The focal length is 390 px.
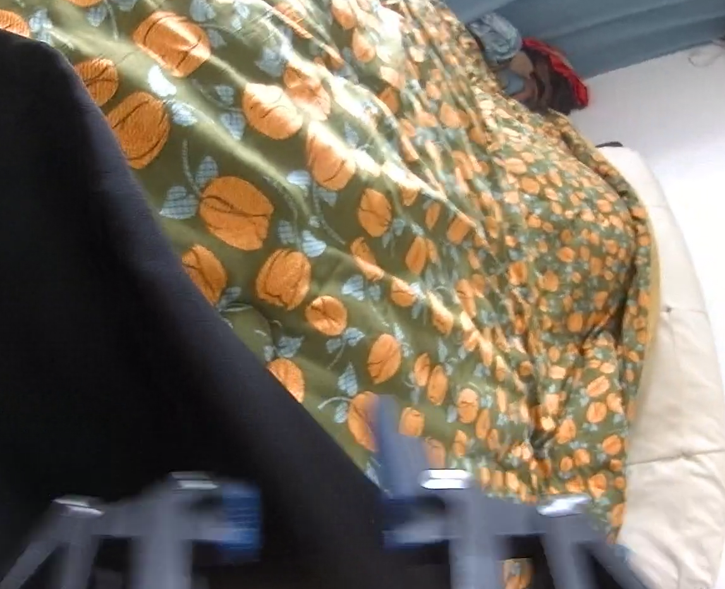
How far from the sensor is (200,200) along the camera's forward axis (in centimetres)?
17.7

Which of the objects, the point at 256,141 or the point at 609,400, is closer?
the point at 256,141

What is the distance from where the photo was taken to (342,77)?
339mm

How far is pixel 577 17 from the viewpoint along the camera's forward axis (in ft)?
5.147

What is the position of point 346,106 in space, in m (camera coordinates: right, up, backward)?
(-0.011, 0.163, -0.310)

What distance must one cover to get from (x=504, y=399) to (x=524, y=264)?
0.997 ft

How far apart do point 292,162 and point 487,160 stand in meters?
0.583

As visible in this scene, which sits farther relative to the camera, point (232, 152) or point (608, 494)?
point (608, 494)

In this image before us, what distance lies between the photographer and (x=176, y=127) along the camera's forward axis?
6.45 inches

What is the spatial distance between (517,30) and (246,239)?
2.333 meters

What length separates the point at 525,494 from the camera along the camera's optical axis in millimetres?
511

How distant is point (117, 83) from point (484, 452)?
477 millimetres

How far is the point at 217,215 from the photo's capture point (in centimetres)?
18.4

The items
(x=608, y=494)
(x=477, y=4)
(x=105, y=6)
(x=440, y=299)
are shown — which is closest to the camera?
(x=105, y=6)

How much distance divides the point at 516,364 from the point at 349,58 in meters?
0.482

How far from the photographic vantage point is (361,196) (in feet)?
0.907

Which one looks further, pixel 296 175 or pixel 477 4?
pixel 477 4

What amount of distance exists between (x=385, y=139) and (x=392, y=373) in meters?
0.233

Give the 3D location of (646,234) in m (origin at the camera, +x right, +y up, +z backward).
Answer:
(0.833, 0.175, -0.903)

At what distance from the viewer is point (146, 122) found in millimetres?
151

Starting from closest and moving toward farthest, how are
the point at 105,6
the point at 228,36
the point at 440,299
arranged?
the point at 105,6 < the point at 228,36 < the point at 440,299

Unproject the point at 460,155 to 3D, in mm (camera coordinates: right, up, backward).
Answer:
(166, 229, -605)

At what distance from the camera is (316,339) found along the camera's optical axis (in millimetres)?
233
